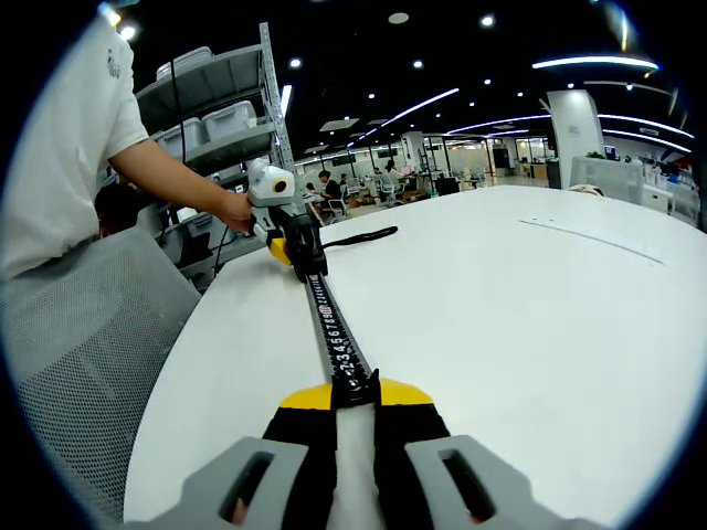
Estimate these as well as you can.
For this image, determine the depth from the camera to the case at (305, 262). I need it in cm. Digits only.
29.6
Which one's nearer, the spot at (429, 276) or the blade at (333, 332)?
blade at (333, 332)
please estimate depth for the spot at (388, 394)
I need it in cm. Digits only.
9.2
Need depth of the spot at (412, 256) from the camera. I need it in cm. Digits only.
30.6
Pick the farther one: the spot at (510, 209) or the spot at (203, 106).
spot at (203, 106)
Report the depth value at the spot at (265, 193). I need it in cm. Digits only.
34.3
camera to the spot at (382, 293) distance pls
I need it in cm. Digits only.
23.3
